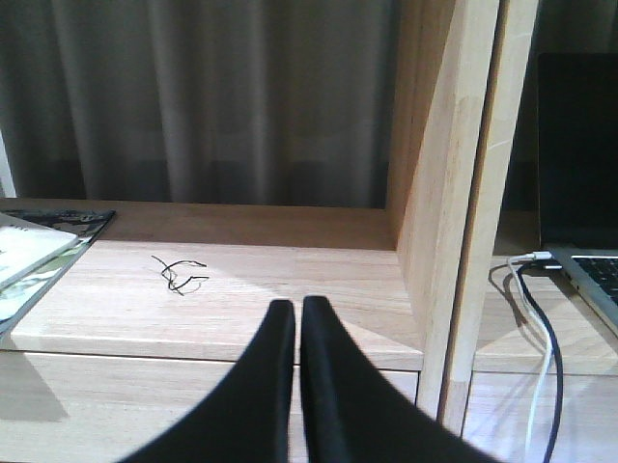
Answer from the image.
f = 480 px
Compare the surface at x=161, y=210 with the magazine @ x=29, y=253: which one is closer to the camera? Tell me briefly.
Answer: The magazine @ x=29, y=253.
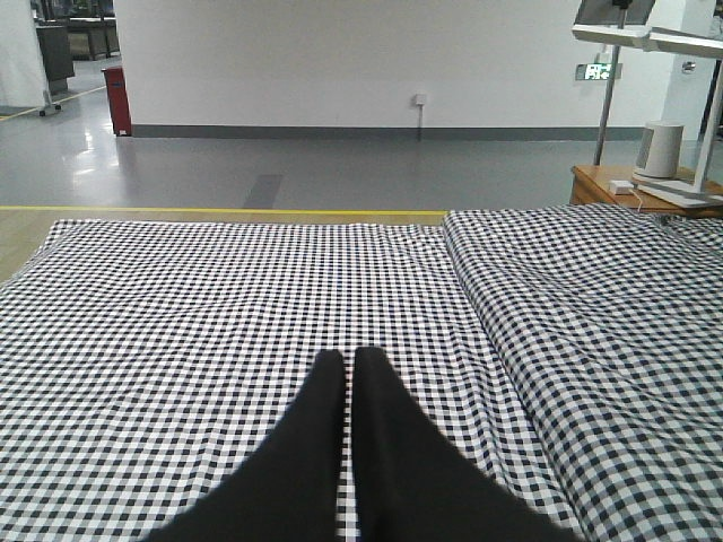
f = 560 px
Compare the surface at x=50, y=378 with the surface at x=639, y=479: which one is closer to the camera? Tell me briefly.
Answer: The surface at x=639, y=479.
